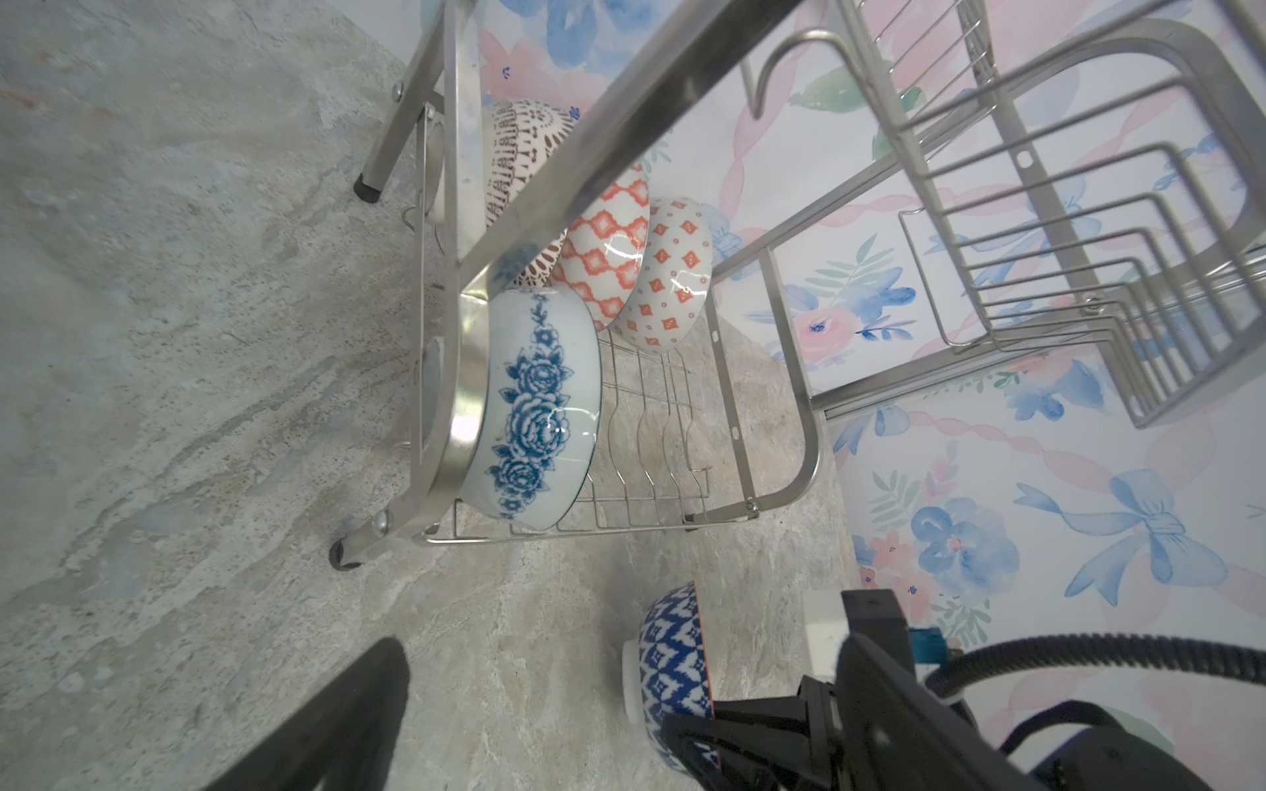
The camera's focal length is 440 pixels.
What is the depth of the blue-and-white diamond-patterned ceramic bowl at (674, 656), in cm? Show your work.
Real size ~ 4.5 cm
Edge pixels: (639, 685), (709, 675)
Size in the image = sqrt((709 - 639)**2 + (685 - 675)**2) = 71 px
Depth = focal length * real size / size in the image = 440 * 4.5 / 71 = 27.9 cm
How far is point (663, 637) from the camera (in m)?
0.28
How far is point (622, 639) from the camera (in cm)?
35.2
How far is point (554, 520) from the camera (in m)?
0.20
